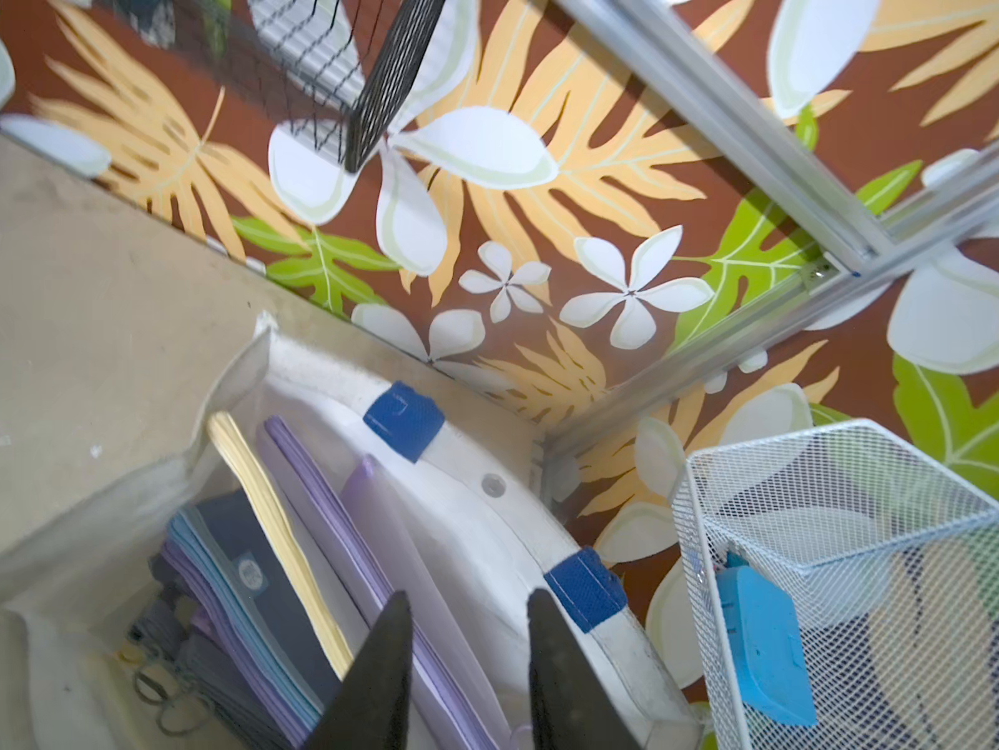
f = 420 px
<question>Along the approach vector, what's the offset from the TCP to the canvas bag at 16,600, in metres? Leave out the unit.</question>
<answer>0.027</answer>
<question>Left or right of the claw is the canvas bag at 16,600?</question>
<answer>left</answer>
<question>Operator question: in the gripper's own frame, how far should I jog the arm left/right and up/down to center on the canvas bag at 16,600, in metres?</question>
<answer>left: 0.148 / down: 0.034</answer>
